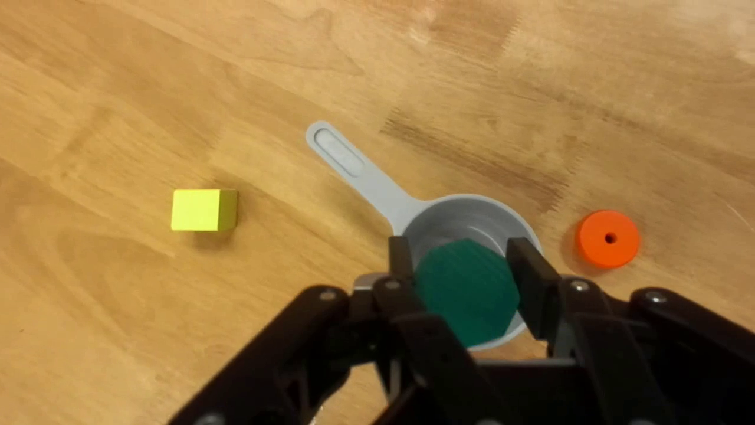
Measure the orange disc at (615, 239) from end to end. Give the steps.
Real size ~ 3.7 cm
Edges: (575, 239), (639, 239)
Size in the image = 639 - 575 = 64 px
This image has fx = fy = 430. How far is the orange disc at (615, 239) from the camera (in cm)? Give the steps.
Distance from the camera = focal length * real size / size in the image = 430 * 3.7 / 64 = 24.9 cm
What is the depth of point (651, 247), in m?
0.28
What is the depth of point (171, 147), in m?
0.34
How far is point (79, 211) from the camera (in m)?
0.34
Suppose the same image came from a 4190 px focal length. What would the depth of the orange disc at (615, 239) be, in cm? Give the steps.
Distance from the camera = focal length * real size / size in the image = 4190 * 3.7 / 64 = 242.2 cm
